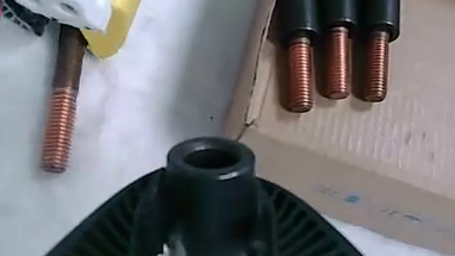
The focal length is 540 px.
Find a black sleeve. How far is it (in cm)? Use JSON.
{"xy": [209, 244], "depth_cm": 11.8}
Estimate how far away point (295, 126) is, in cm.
21.1
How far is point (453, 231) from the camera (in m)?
0.183
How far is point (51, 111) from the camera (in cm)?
18.5
